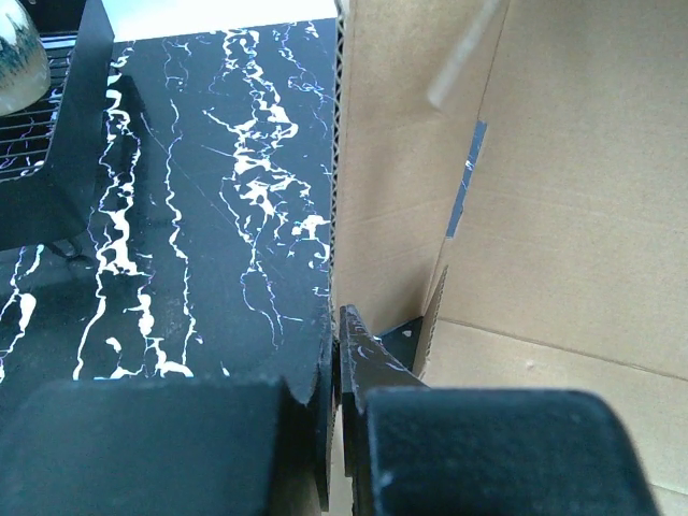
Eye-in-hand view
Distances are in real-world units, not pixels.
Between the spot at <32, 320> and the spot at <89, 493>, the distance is 27.2 centimeters.
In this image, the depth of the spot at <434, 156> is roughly 15.8 centimeters.
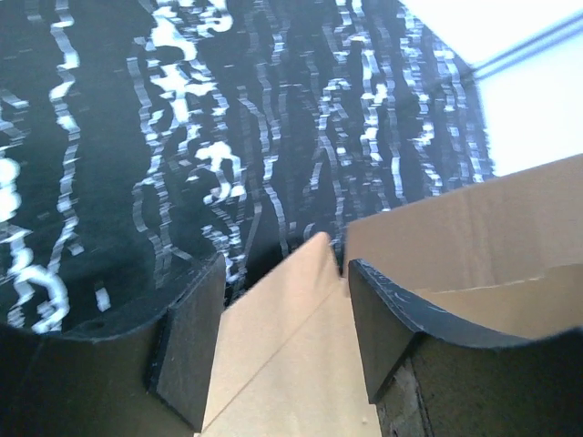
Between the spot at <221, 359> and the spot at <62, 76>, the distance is 17.9 centimeters.
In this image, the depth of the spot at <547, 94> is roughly 64.8 centimeters.
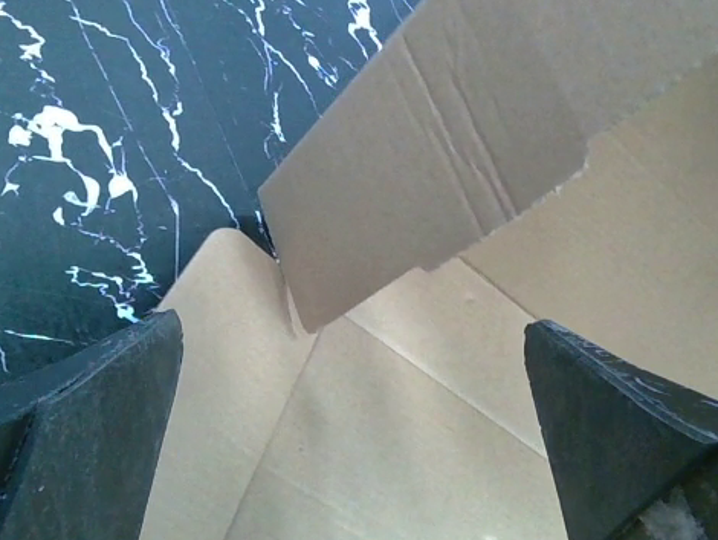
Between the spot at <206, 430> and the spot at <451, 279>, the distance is 13.9 centimeters.
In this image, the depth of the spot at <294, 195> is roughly 19.9 centimeters.
